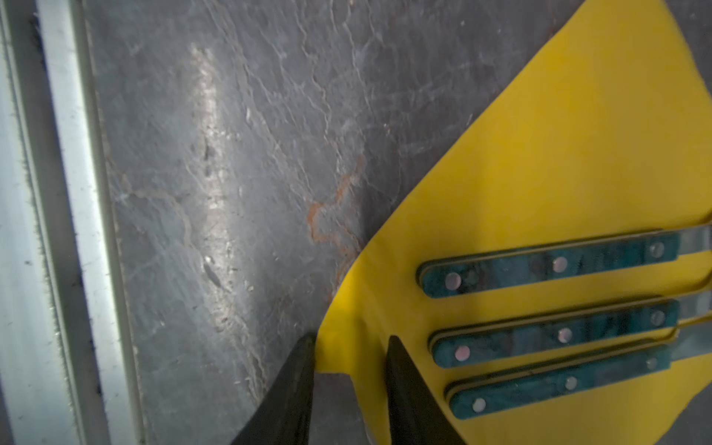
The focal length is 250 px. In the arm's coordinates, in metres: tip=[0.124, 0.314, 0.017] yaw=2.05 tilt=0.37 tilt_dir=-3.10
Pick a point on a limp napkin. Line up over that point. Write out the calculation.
Limp napkin: pixel (577, 134)
Going straight down, the gripper lands at: (344, 343)
Error right in the picture ≈ 0.097 m
Error up in the picture ≈ 0.079 m
Picture right, in the arm's axes = (cos(yaw), sin(yaw)) = (cos(2.05), sin(2.05)) = (-0.461, 0.887)
Picture up, in the arm's axes = (-sin(yaw), cos(yaw)) = (-0.887, -0.461)
Move = error right × picture right + error up × picture up = 0.097 × (-0.461, 0.887) + 0.079 × (-0.887, -0.461) = (-0.115, 0.050) m
Target = tip + move = (0.124, 0.314) + (-0.115, 0.050) = (0.009, 0.364) m
Distance to move = √((-0.115)² + 0.050²) = 0.125 m
Lined up before the move (within 0.02 m)? 0.125 ≥ 0.02, so no
